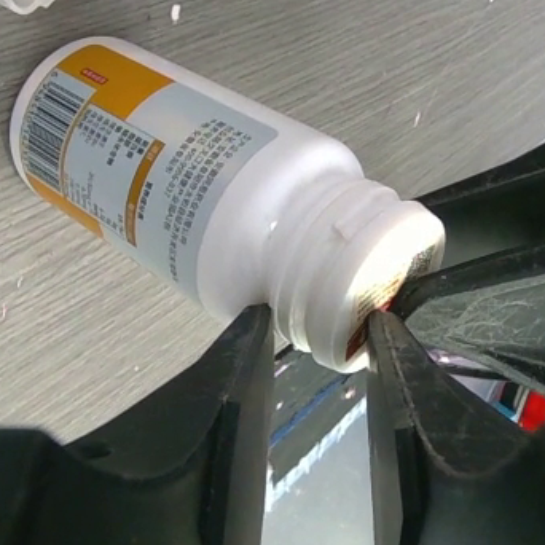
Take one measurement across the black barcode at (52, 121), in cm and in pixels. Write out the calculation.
True size ≈ 2.3 cm
Opposite edges: (38, 178), (62, 87)
Size in pixels = √((62 − 38)² + (178 − 87)²) = 94 px
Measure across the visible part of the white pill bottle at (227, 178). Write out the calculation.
True size ≈ 4.4 cm
Opposite edges: (161, 276), (274, 111)
Size in pixels = √((274 − 161)² + (276 − 111)²) = 200 px
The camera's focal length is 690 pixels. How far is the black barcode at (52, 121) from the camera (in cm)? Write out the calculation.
Depth = focal length × true size / size in pixels = 690 × 2.3 / 94 = 16.9 cm
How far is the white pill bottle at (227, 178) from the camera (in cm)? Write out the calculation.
Depth = focal length × true size / size in pixels = 690 × 4.4 / 200 = 15.2 cm
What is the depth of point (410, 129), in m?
0.368
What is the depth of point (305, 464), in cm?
44.8
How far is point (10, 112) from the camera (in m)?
0.176
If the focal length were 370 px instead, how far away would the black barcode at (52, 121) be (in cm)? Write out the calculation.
Depth = focal length × true size / size in pixels = 370 × 2.3 / 94 = 9.1 cm
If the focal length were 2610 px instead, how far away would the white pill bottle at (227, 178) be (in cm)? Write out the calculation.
Depth = focal length × true size / size in pixels = 2610 × 4.4 / 200 = 57.4 cm
